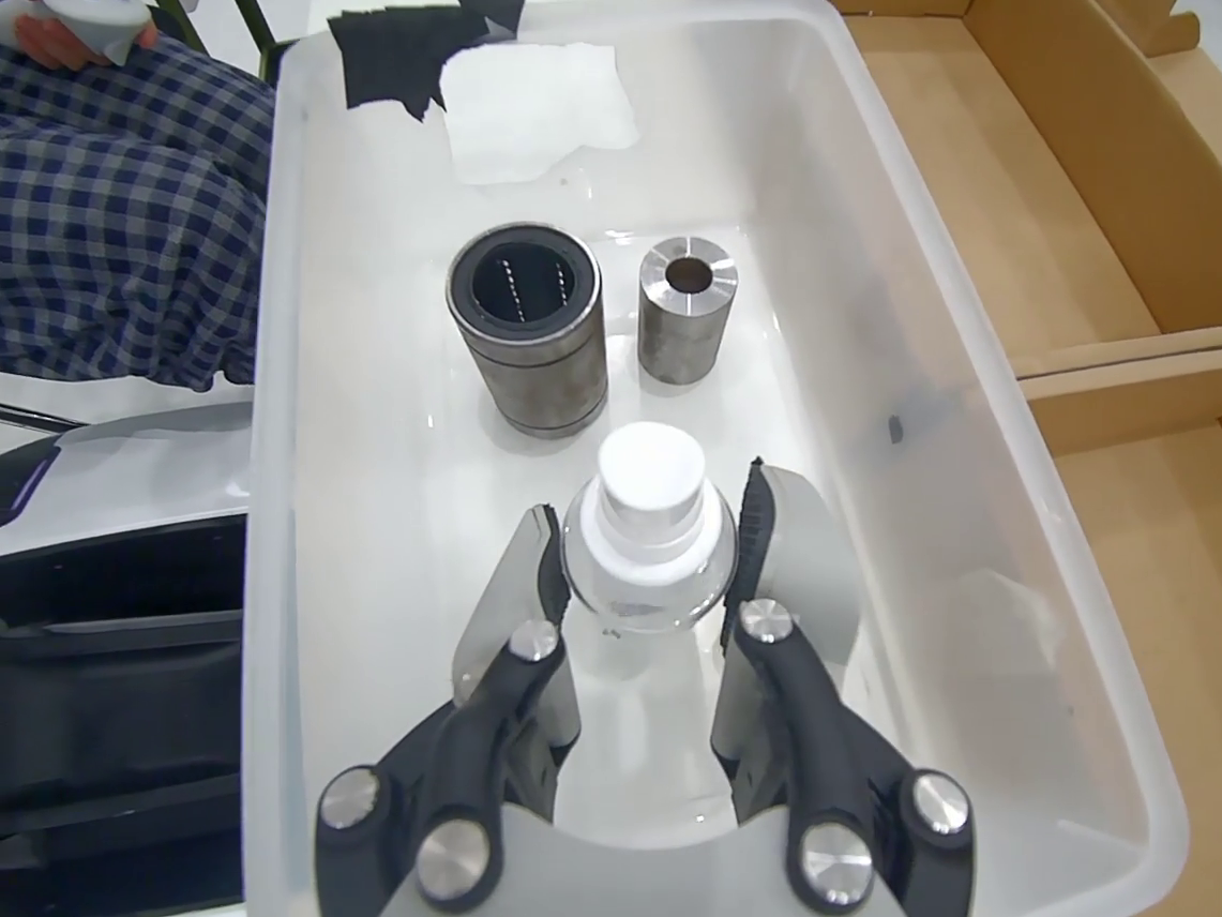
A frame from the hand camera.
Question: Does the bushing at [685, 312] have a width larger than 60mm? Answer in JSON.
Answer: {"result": false}

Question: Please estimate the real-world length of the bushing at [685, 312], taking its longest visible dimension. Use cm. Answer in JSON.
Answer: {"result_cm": 6.1}

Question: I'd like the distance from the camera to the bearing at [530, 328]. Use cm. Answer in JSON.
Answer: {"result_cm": 16.3}

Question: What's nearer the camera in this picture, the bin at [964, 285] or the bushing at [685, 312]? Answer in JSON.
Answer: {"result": "bin"}

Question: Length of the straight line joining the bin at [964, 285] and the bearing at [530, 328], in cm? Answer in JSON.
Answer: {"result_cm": 13.2}

